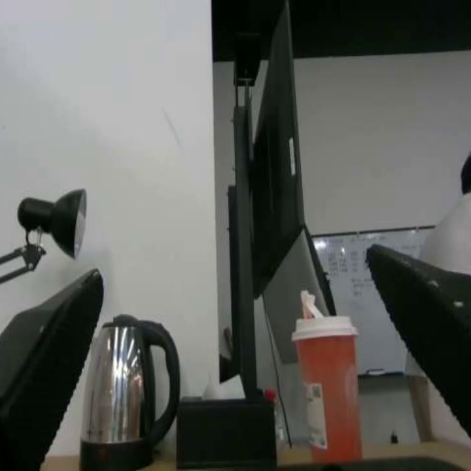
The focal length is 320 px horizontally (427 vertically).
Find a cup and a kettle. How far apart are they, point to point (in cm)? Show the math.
Cup: at (328, 385), depth ≈ 40.7 cm
Kettle: at (125, 389), depth ≈ 64.6 cm
Difference across the image ≈ 33.6 cm
Depth difference = 64.6 − 40.7 = 23.9 cm
Distance = √(difference across the image² + depth difference²) = √(33.6² + 23.9²) = 41.2 cm
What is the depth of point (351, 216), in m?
2.832
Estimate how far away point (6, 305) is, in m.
0.825
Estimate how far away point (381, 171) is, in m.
2.930
